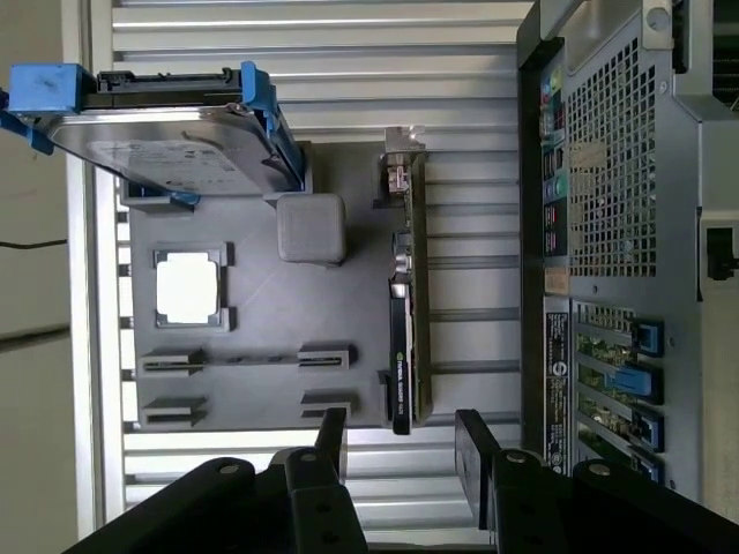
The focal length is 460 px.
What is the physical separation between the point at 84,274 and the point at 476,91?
321 millimetres

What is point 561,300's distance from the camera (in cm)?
32.0

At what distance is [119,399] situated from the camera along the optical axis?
13.37 inches

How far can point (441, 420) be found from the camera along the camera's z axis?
0.34m

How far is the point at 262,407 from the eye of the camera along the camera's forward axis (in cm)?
33.4

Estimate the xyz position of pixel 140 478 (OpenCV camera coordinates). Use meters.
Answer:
(-0.174, 0.149, 0.342)

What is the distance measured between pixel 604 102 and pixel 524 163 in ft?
0.28

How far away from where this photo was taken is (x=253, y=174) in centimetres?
27.2

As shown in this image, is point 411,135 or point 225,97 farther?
point 411,135

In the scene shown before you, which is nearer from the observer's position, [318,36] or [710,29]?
[710,29]

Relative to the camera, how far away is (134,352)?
333 mm

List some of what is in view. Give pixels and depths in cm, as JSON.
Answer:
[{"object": "grey tray", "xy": [261, 312], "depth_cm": 33.2}, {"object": "square processor chip", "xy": [186, 287], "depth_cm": 31.6}, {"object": "gpu", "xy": [407, 334], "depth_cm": 25.9}, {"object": "hard drive", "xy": [162, 144], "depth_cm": 21.4}]

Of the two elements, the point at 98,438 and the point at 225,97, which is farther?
the point at 98,438

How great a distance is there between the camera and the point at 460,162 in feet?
1.11

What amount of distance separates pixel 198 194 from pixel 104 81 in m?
0.14

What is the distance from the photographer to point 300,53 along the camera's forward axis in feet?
1.11

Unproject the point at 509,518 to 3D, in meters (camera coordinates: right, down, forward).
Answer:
(0.026, 0.044, 0.084)

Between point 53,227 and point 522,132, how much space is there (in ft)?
4.12
